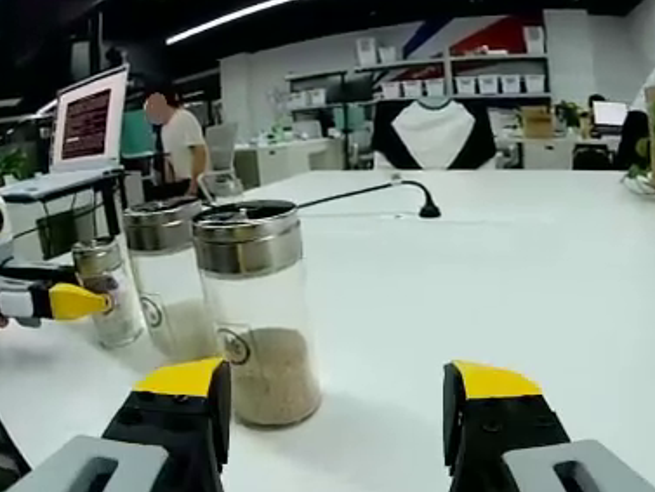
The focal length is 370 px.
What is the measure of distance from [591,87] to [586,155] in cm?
262.0

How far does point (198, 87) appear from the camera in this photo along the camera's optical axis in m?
5.503

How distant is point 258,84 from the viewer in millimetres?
5637

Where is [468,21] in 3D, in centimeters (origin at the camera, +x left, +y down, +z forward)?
(-197.8, -308.0, 415.9)

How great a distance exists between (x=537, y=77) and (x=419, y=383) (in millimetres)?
5060

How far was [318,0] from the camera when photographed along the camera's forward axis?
14.117 ft

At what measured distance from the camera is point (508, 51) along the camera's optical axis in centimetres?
403.0

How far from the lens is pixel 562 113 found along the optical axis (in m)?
2.521

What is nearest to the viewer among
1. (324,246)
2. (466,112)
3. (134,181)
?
(324,246)

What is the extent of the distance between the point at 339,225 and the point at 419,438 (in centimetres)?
45.4

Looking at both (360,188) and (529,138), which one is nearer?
(360,188)

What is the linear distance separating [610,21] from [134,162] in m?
5.716

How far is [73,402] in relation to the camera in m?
0.197

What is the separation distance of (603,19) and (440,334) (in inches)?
220.72

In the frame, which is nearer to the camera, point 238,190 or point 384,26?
point 238,190

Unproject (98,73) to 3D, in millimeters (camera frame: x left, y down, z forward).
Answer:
(623, -438, 765)

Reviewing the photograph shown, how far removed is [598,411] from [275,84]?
6109 mm

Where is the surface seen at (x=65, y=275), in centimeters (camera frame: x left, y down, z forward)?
(24.8, 3.6, 28.5)

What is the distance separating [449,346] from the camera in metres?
0.252

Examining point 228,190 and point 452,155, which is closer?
point 228,190

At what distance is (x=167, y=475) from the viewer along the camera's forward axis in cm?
5.5

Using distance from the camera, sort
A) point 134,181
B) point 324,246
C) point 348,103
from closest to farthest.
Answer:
1. point 324,246
2. point 134,181
3. point 348,103

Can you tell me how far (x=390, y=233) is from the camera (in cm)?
53.1
